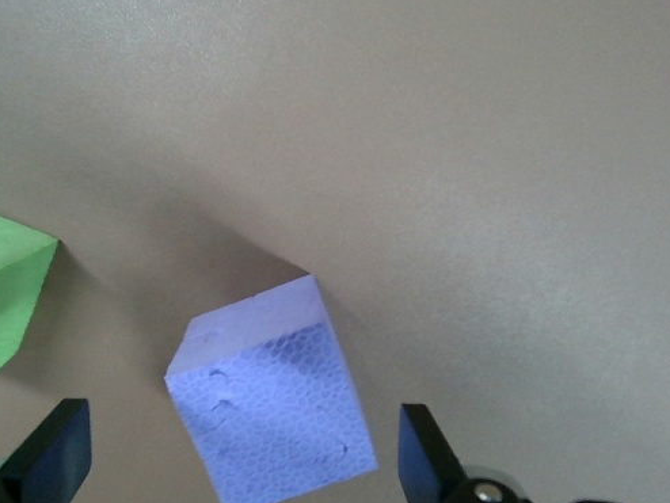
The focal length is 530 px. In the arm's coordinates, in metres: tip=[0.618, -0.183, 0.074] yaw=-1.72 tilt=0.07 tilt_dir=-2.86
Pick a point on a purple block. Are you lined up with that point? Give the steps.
Purple block: at (257, 377)
Going straight down, the gripper lands at: (246, 409)
Offset right in the image ≈ 0.003 m
Offset up in the image ≈ 0.011 m
Image right, in the arm's axes = (cos(yaw), sin(yaw)) = (cos(-1.72), sin(-1.72)) = (-0.149, -0.989)
Image up, in the arm's axes = (-sin(yaw), cos(yaw)) = (0.989, -0.149)
Move = offset right × image right + offset up × image up = 0.003 × (-0.149, -0.989) + 0.011 × (0.989, -0.149) = (0.010, -0.005) m
Target = tip + move = (0.618, -0.183) + (0.010, -0.005) = (0.628, -0.188) m
Distance to move = √(0.010² + (-0.005)²) = 0.011 m
Lined up (within 0.02 m)? 0.011 < 0.02, so yes
